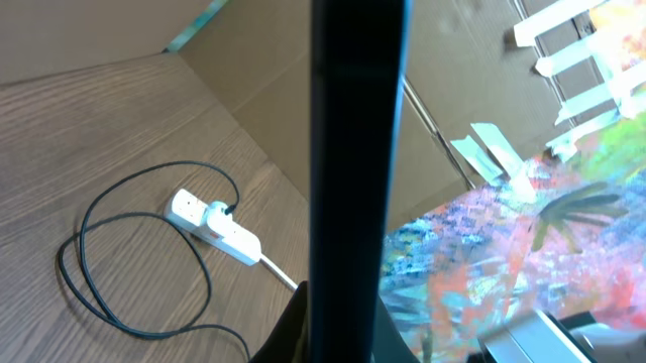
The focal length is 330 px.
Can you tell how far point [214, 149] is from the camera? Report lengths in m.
0.769 m.

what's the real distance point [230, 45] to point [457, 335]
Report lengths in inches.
52.2 in.

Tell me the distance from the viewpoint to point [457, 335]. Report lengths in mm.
1308 mm.

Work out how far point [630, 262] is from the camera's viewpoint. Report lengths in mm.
1106 mm.

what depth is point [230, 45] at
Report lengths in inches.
33.1 in.

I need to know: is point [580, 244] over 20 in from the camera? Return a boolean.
True

